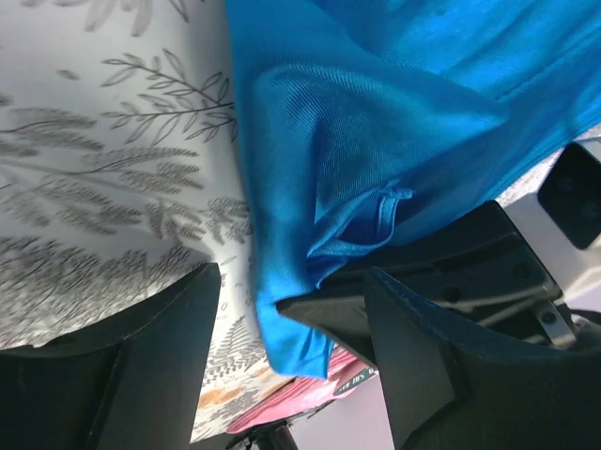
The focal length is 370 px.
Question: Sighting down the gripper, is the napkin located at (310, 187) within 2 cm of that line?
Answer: no

